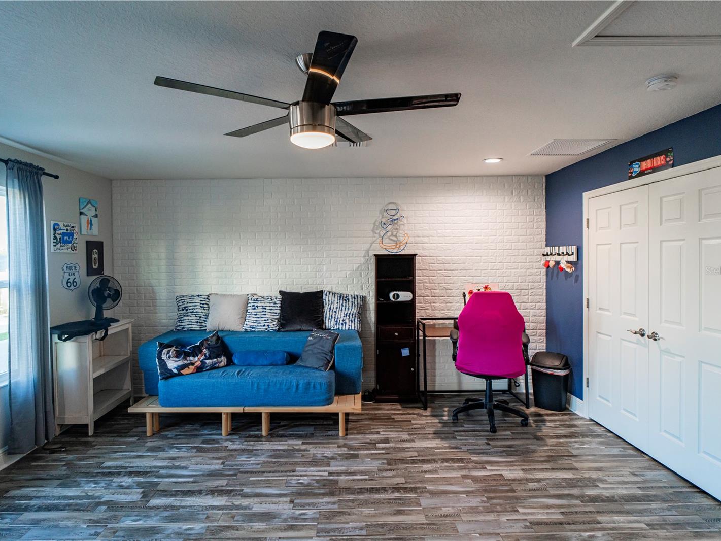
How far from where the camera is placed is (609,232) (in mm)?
3619

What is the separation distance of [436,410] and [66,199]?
4.25 meters

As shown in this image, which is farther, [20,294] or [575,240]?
[575,240]

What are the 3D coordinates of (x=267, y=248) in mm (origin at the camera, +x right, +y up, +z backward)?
(-1119, 257, -4745)

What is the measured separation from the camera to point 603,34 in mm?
1727

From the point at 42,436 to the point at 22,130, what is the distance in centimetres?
242

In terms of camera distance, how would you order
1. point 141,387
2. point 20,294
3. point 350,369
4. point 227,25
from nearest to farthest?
point 227,25 → point 20,294 → point 350,369 → point 141,387

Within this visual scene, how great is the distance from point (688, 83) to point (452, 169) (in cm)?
224

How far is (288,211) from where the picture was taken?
4743 millimetres

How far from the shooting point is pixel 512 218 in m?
4.81

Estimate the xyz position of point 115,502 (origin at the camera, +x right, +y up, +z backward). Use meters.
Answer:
(-1.58, -1.50, -2.53)

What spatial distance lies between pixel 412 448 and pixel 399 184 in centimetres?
288

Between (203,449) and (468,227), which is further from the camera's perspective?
(468,227)

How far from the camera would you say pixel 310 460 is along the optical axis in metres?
3.11

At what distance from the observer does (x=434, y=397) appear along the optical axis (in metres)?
4.63

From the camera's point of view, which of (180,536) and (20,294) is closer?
(180,536)

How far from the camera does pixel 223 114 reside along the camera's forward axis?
256 centimetres

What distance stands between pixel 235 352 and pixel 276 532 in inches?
83.6

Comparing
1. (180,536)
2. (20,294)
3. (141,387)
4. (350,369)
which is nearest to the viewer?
(180,536)

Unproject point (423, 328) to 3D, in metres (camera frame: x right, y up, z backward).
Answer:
(0.65, -0.60, -4.21)

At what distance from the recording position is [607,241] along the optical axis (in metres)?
3.65

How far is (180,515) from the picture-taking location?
240 cm

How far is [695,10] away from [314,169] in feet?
10.6
